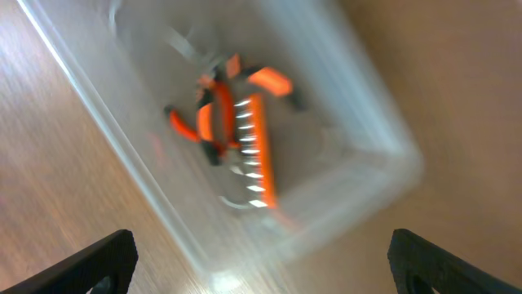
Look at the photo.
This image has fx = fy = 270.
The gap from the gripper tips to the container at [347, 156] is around 22.2cm.
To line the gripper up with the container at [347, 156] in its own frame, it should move 9.7cm to the right and 6.1cm down.
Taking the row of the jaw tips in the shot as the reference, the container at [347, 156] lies above it.
